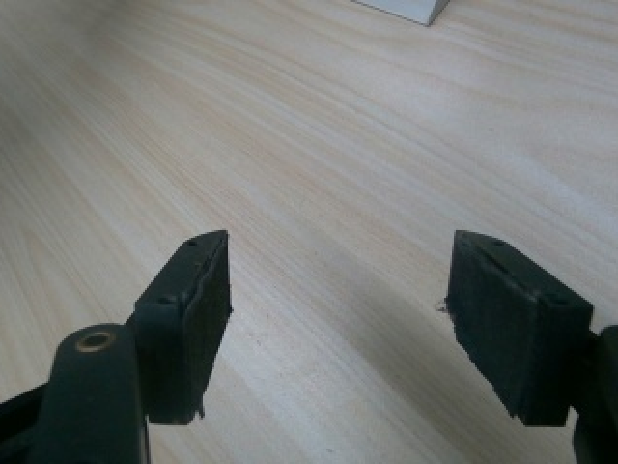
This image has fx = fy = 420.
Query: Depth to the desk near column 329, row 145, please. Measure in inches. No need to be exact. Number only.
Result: 7
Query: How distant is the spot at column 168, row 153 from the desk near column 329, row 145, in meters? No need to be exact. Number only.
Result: 0.09
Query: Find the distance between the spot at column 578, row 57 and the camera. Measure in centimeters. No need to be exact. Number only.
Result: 16
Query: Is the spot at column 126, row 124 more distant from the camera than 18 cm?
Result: Yes.
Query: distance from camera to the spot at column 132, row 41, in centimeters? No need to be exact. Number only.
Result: 26
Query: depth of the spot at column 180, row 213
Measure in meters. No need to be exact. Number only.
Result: 0.20
